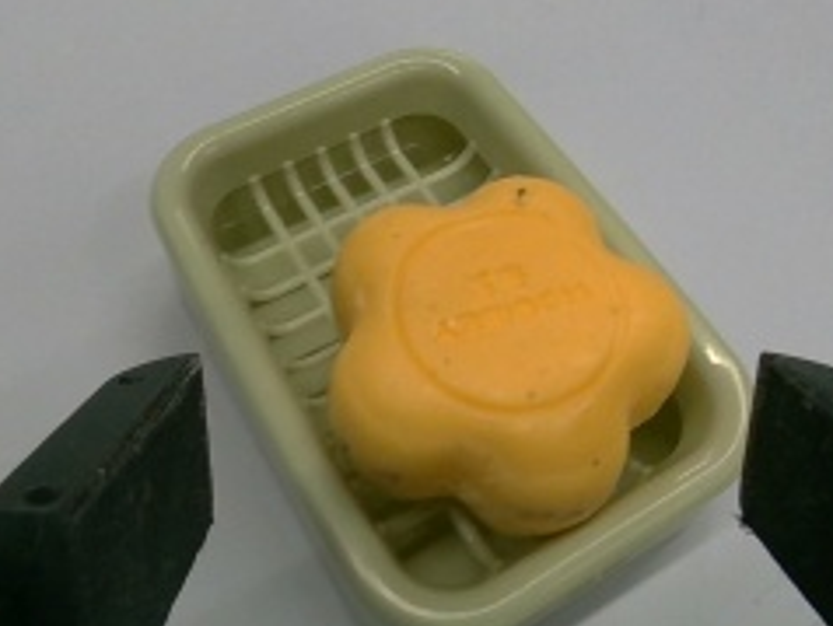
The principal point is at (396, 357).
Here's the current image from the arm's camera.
Camera-frame coordinates of the orange flower-shaped soap bar (x right, y down, z forward), in cm? Answer: 1.8, 0.0, 12.9
